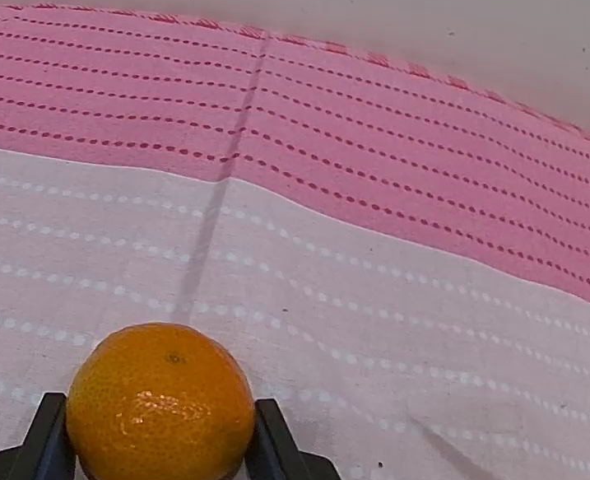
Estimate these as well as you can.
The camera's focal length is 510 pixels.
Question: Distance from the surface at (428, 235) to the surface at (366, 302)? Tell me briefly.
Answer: About 1.9 inches.

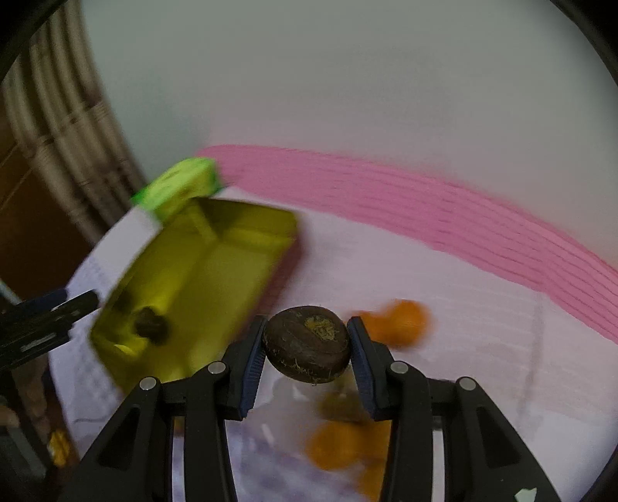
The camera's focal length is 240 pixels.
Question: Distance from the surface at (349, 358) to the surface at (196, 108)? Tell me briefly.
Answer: About 23.1 inches.

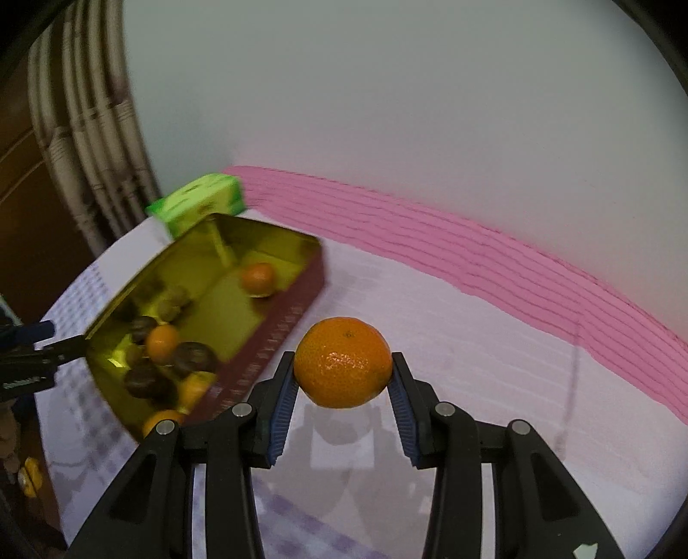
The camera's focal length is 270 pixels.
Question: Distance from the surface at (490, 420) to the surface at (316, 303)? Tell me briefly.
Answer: About 7.6 inches.

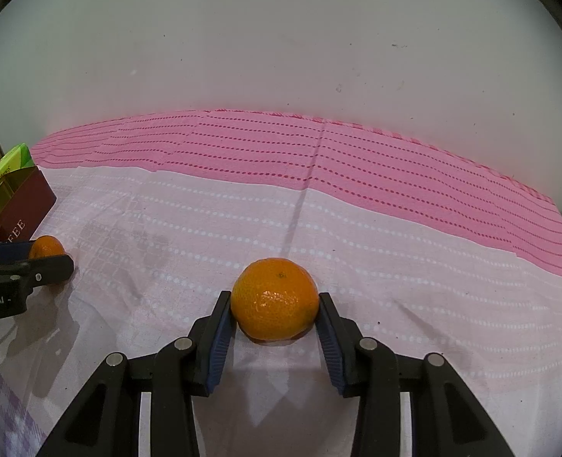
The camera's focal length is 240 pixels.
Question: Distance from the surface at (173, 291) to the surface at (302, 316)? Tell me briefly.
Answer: About 3.0 inches.

